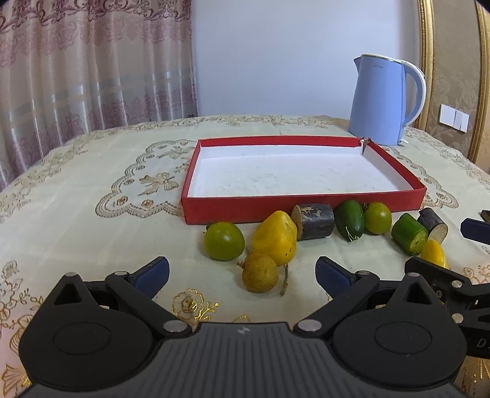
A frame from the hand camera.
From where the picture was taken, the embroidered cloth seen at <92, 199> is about 28.9 cm away.
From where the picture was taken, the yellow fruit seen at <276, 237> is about 18.0 cm away.
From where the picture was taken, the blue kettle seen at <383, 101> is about 44.4 cm away.
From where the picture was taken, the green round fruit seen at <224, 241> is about 18.7 cm away.
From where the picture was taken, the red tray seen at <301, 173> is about 33.5 cm away.
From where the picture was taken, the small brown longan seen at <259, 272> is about 15.8 cm away.
